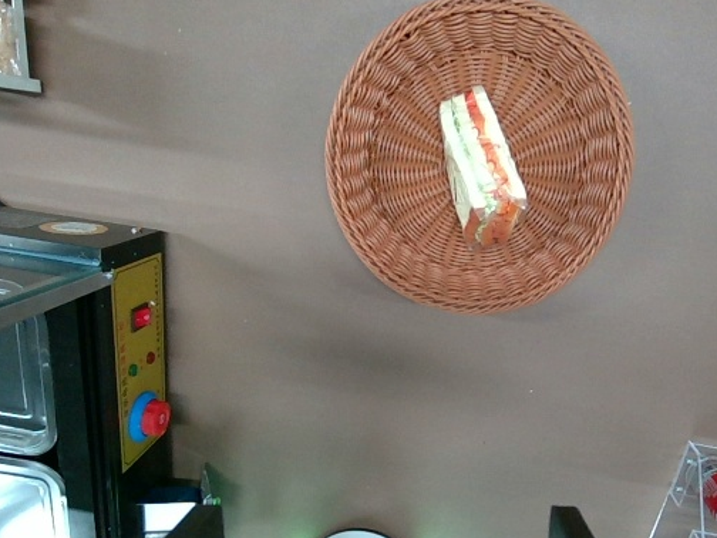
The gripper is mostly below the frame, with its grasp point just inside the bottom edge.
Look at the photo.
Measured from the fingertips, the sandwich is thirty-eight centimetres away.
